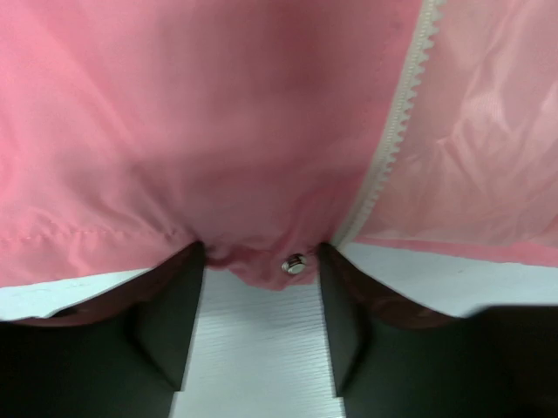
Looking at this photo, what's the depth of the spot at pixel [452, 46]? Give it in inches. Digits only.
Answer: 4.0
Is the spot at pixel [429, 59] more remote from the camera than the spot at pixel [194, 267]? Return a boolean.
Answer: false
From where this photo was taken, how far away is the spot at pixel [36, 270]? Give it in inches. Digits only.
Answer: 5.9
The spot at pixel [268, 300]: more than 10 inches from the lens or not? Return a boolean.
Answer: false
